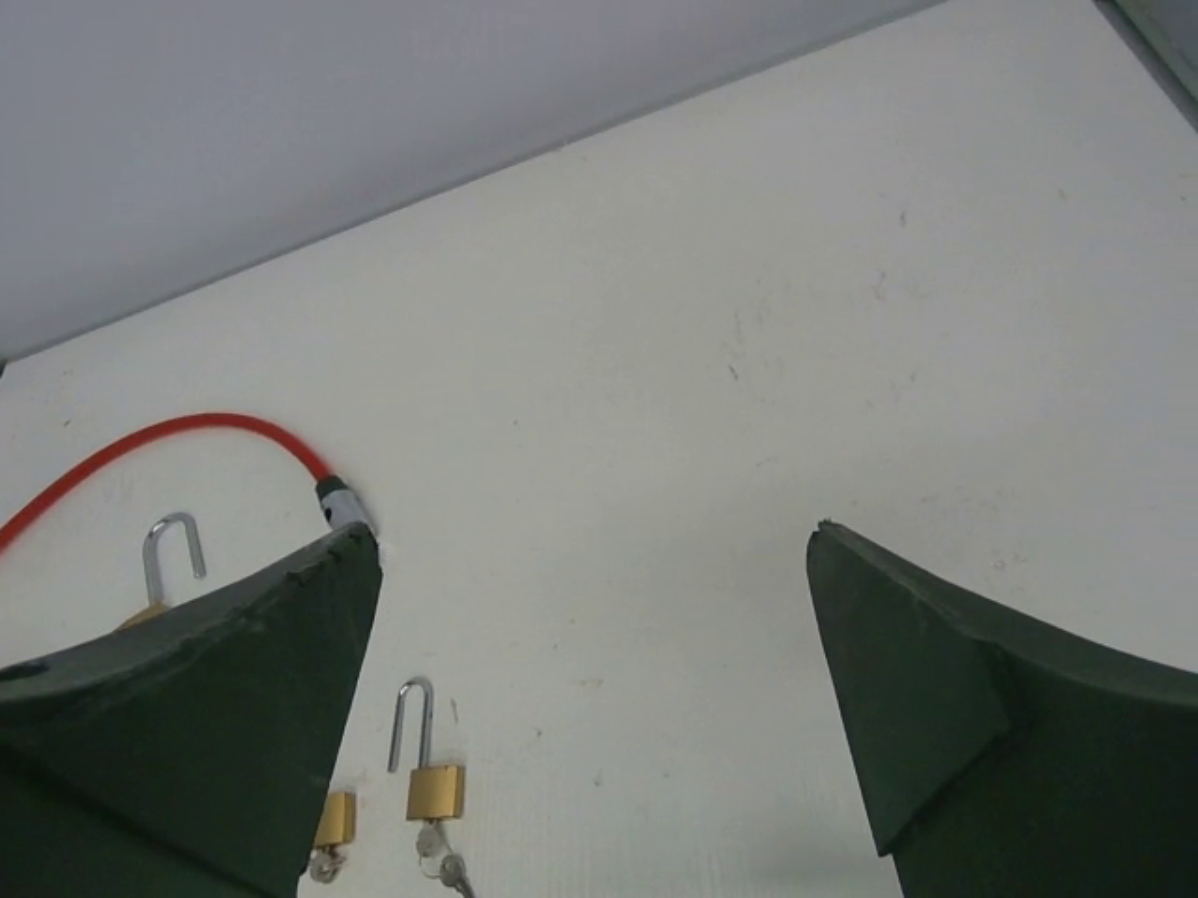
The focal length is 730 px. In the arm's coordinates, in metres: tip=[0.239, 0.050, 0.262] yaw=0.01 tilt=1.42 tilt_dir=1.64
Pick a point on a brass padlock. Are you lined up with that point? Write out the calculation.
Brass padlock: pixel (435, 786)
Spot straight below the gripper: (782, 736)
Error right in the image: about -0.186 m
Error up in the image: about -0.017 m
Image right, in the arm's axes = (cos(yaw), sin(yaw)) = (cos(0.01), sin(0.01)) = (1.000, 0.010)
Image up, in the arm's axes = (-sin(yaw), cos(yaw)) = (-0.010, 1.000)
Move = error right * image right + error up * image up = -0.186 * (1.000, 0.010) + (-0.017) * (-0.010, 1.000) = (-0.186, -0.019) m
Goal = tip + move = (0.239, 0.050) + (-0.186, -0.019) = (0.053, 0.031) m
Distance to move = sqrt((-0.186)^2 + (-0.019)^2) = 0.187 m
Lined up (within 0.02 m)? 0.187 >= 0.02, so no
